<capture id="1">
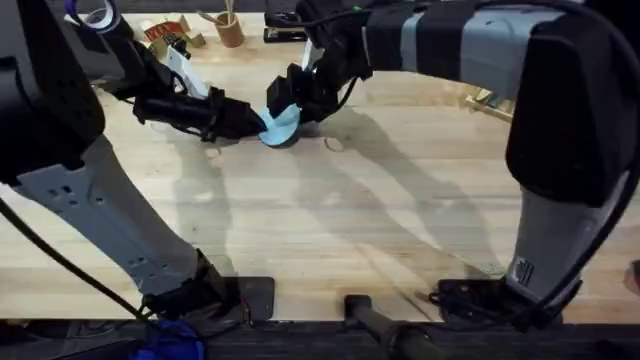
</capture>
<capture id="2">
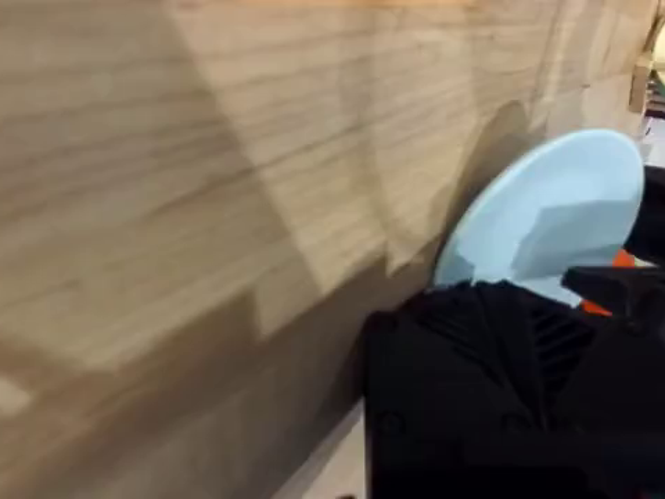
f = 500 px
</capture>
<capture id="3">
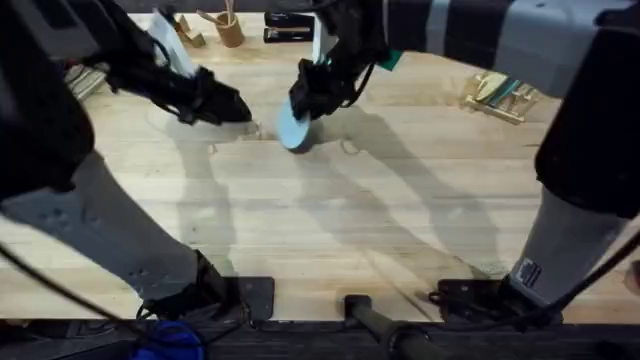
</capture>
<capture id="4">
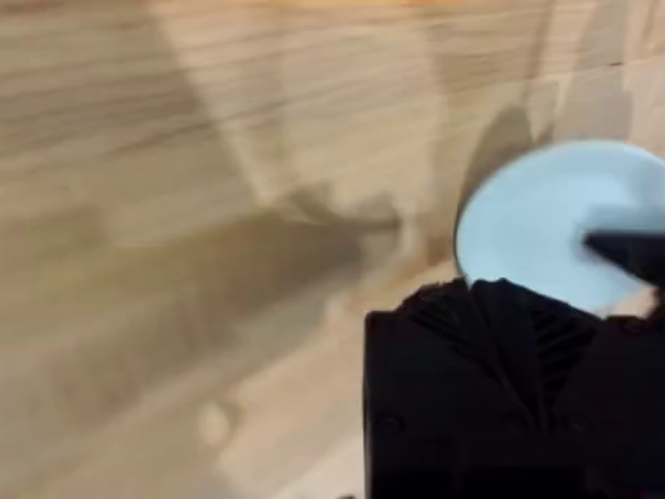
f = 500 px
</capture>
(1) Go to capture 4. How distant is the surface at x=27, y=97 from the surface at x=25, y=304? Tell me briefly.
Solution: I get 2.0 inches.
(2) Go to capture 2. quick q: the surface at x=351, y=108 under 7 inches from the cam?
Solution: Yep.
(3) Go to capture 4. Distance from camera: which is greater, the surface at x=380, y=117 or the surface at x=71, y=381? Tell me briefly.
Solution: The surface at x=380, y=117 is further away.
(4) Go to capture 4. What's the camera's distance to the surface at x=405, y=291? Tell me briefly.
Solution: That's 10.1 inches.
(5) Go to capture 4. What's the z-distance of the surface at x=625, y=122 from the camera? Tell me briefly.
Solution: Close to 15.7 inches.
